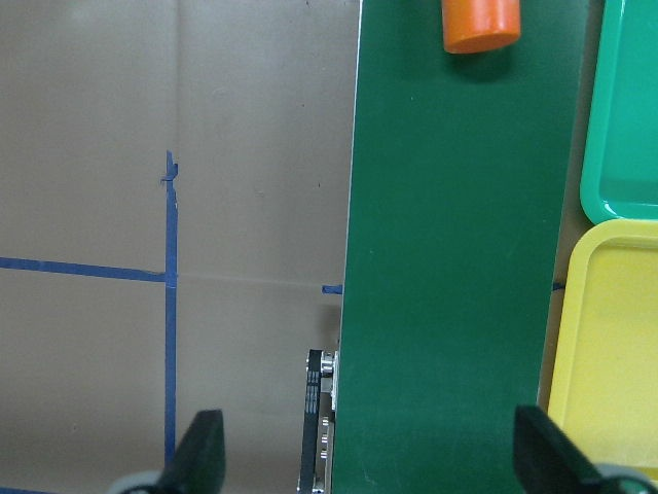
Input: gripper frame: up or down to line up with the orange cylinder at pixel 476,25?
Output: up
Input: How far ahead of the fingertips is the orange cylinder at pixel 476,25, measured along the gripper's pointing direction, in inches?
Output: approximately 5.7 in
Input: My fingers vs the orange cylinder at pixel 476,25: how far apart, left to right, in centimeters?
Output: right 7.6 cm
